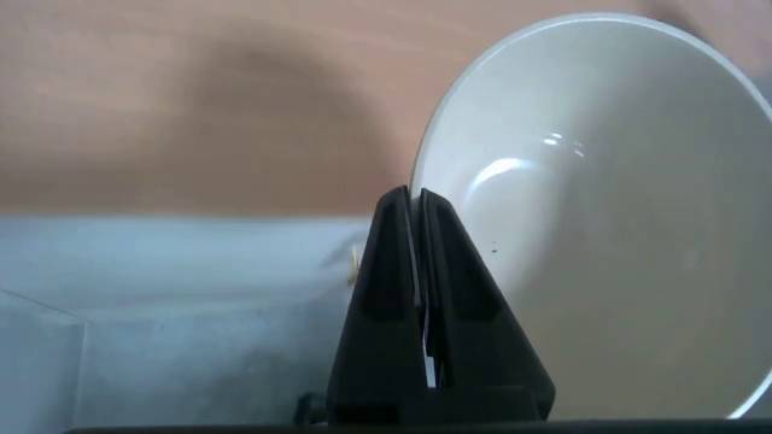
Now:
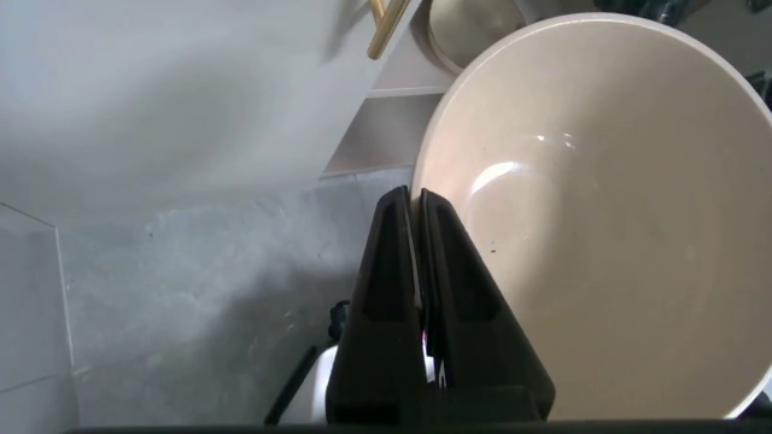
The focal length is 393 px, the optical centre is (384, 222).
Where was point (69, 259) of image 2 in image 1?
[90, 343]
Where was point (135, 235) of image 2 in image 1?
[148, 326]
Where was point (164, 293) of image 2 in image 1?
[163, 379]
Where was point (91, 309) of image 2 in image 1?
[99, 389]
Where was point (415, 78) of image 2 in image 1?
hidden
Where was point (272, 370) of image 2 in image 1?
out of view
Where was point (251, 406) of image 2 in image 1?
out of view
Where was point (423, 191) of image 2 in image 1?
on the gripper
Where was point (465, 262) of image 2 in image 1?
on the gripper
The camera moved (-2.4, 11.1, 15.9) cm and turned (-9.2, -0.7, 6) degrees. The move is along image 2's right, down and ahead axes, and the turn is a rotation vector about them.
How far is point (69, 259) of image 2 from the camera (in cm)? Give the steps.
In image 1: (90, 343)
Lens distortion: small
With the camera's turn undone = (90, 343) rotated by (9.2, 0.7, -6) degrees = (119, 304)
Parallax in x = 119 - 69 = 50 px
Pixels from centre = 119 - 384 = -265 px
Depth = (focal length × move right - pixels from centre × move ahead) / parallax = (393 × (-2.4) - (-265) × 15.9) / 50 = (-943.2 - (-4213.5)) / 50 = 3270.3 / 50 = 65.4 cm
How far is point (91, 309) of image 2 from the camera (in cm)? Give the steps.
In image 1: (99, 389)
Lens distortion: small
With the camera's turn undone = (99, 389) rotated by (9.2, 0.7, -6) degrees = (137, 344)
Parallax in x = 137 - 91 = 46 px
Pixels from centre = 137 - 384 = -247 px
Depth = (focal length × move right - pixels from centre × move ahead) / parallax = (393 × (-2.4) - (-247) × 15.9) / 46 = (-943.2 - (-3927.3)) / 46 = 2984.1 / 46 = 64.9 cm
